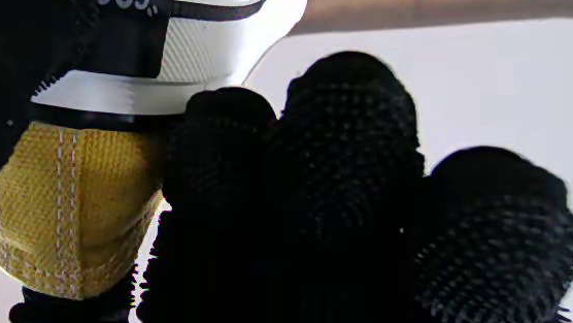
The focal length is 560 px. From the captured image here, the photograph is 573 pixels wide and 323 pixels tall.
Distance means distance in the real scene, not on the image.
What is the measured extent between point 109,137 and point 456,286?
7.0cm

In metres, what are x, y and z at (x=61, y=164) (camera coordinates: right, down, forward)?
(-0.047, 0.001, 0.112)

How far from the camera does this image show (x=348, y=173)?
0.312 ft

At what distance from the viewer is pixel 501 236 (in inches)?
3.51

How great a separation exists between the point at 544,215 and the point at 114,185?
7.8 centimetres

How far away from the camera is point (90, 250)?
119 millimetres

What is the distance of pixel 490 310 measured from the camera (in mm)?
95

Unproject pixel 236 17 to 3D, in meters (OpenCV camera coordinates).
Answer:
(-0.012, -0.033, 0.130)

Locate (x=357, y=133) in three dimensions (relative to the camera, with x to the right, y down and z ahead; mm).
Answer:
(11, -5, 95)

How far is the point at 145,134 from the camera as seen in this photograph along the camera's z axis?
12.0 cm

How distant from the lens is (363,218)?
3.87 inches

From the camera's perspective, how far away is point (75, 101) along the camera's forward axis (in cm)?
11.0

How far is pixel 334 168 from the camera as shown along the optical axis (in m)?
0.10

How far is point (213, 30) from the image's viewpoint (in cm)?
12.6

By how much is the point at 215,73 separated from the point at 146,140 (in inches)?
0.90
